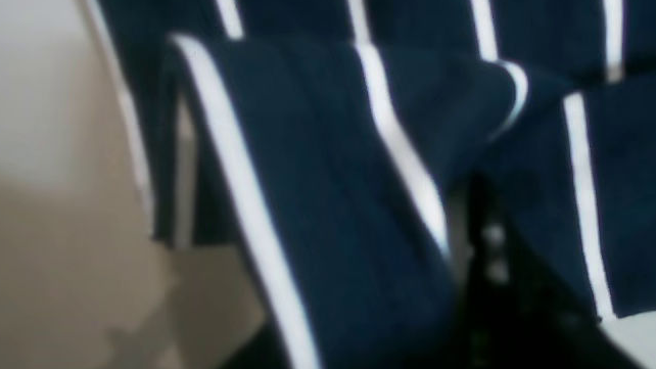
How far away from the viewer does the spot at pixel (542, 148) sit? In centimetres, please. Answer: Its depth is about 12.4 centimetres.
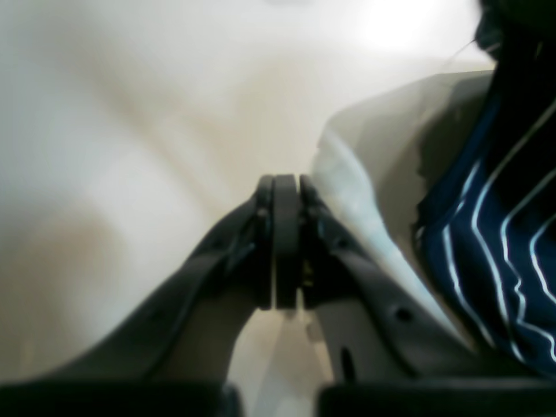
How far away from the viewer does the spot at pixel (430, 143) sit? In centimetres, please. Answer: Its depth is about 27.2 centimetres.
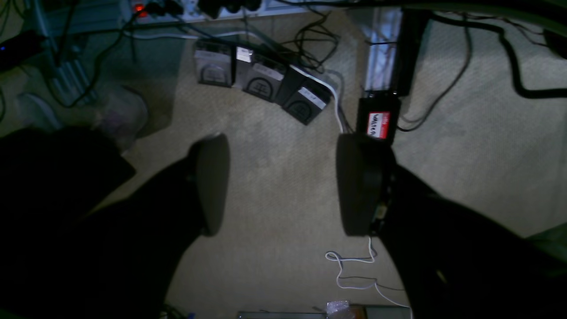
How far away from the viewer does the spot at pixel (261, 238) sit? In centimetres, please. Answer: Its depth is about 85.2 centimetres.
